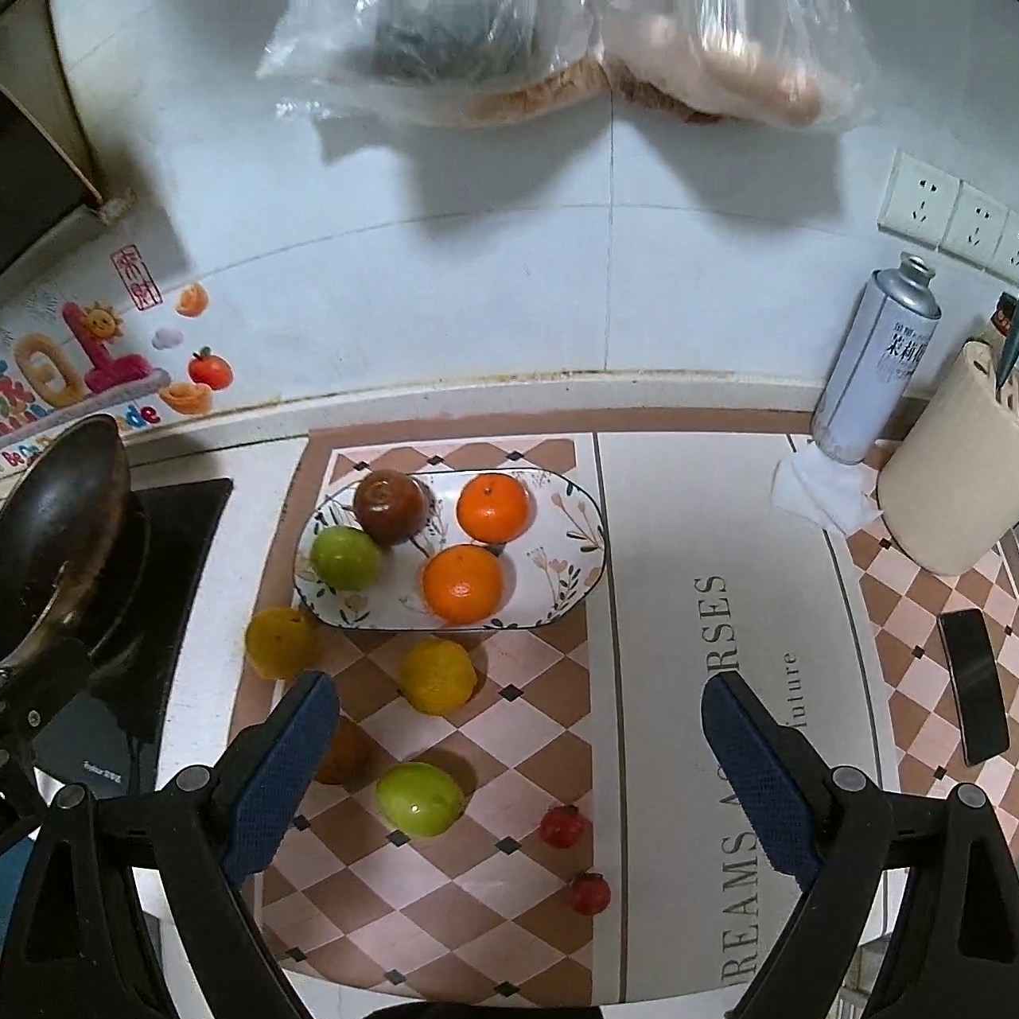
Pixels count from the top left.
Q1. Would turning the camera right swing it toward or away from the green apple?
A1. Away from.

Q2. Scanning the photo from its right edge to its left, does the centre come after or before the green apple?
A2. Before.

